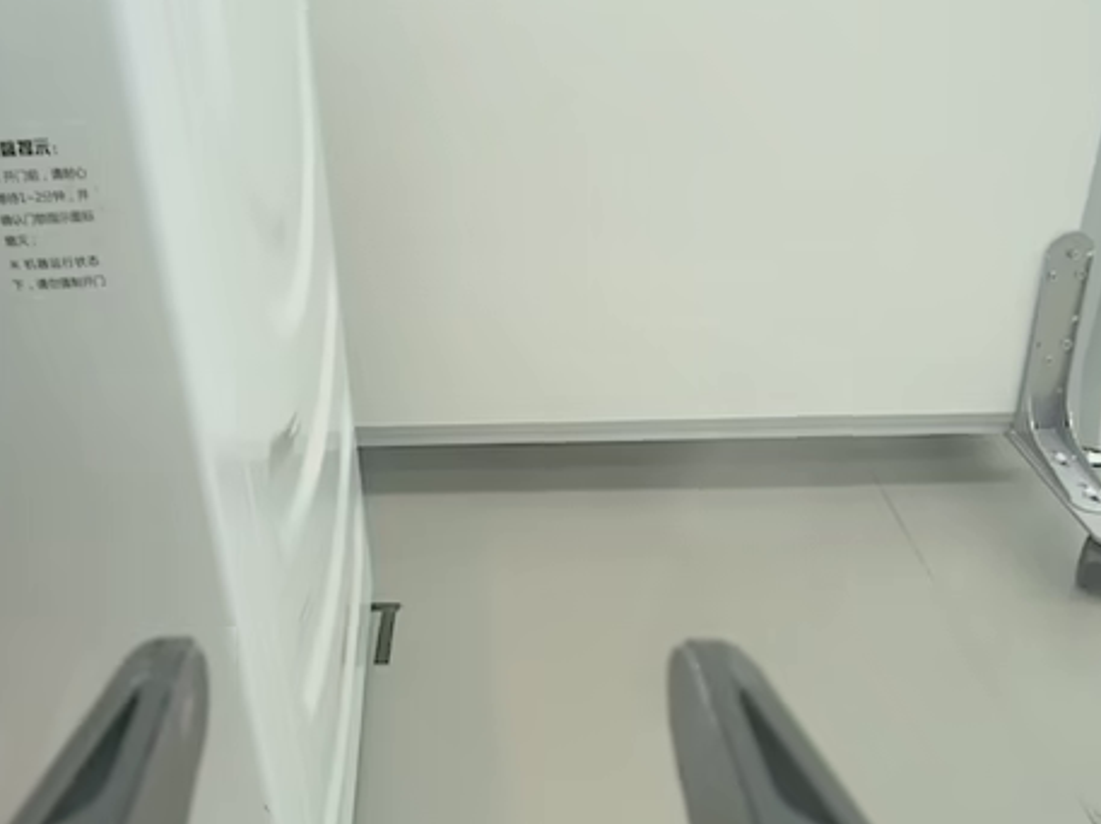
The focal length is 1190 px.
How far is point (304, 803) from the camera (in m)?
0.52
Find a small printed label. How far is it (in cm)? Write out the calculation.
Position in the image: (42, 191)
Endpoints: (30, 132), (52, 293)
Size in pixels = √((52 − 30)² + (293 − 132)²) = 162 px
Actual size ≈ 4.5 cm
Depth = focal length × actual size / size in pixels = 1190 × 4.5 / 162 = 33.1 cm
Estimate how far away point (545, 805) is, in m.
0.74
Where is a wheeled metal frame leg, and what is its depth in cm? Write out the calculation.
Position in the image: (1049, 444)
Endpoints: (1040, 281), (1099, 594)
Size in pixels = √((1099 − 1040)² + (594 − 281)²) = 319 px
Actual size ≈ 25.0 cm
Depth = focal length × actual size / size in pixels = 1190 × 25.0 / 319 = 93.3 cm
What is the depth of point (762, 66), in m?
0.84
